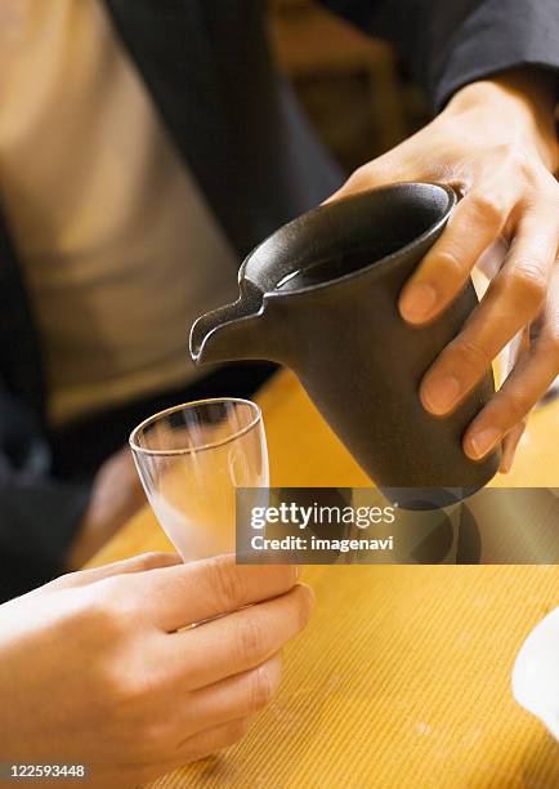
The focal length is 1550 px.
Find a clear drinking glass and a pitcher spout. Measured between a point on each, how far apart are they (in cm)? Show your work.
Clear drinking glass: pixel (201, 469), depth ≈ 58.7 cm
Pitcher spout: pixel (231, 333), depth ≈ 57.5 cm
Difference in the image plane ≈ 5.2 cm
Depth difference = 58.7 - 57.5 = 1.2 cm
Straight-line distance = sqrt(difference in the image plane^2 + depth difference^2) = sqrt(5.2^2 + 1.2^2) = 5.3 cm
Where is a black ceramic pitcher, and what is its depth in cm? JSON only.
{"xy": [358, 333], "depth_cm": 56.1}
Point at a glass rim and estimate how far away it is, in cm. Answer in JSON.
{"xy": [189, 406], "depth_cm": 61.7}
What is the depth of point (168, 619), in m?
0.554
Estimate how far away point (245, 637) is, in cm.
56.0
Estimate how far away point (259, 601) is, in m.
0.574
